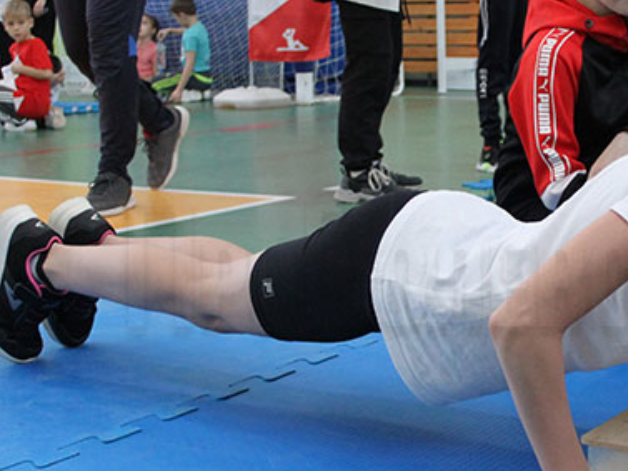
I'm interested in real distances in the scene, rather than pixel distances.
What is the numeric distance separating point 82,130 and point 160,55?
2951 mm

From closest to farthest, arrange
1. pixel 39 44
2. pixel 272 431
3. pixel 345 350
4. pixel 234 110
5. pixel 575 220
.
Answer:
pixel 575 220 < pixel 272 431 < pixel 345 350 < pixel 39 44 < pixel 234 110

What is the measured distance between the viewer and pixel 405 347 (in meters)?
1.69

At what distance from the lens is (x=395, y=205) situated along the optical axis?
179cm

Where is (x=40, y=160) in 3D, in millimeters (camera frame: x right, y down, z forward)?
(-1276, -351, 5935)

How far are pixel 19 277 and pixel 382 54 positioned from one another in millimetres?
2260

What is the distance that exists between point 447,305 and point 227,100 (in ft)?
25.1

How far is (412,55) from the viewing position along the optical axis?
1133 centimetres

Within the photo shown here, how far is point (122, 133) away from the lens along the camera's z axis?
4036 millimetres

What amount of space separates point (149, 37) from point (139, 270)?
7861 millimetres

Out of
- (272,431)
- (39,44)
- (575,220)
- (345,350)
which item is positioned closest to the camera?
(575,220)

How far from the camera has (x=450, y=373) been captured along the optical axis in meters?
1.66

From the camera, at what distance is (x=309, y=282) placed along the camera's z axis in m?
1.82

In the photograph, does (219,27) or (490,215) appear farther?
(219,27)

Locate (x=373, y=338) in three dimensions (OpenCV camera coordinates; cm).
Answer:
(12, 21, 240)

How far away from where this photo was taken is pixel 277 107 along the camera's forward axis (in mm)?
9073

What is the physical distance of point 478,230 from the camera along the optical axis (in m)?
1.71

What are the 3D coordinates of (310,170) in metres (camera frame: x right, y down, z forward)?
(-0.01, -0.28, 5.28)

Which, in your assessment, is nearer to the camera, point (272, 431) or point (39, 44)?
point (272, 431)

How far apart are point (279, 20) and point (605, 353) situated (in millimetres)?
7494

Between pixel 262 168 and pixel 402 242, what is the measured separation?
372 centimetres

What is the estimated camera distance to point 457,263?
1654 mm
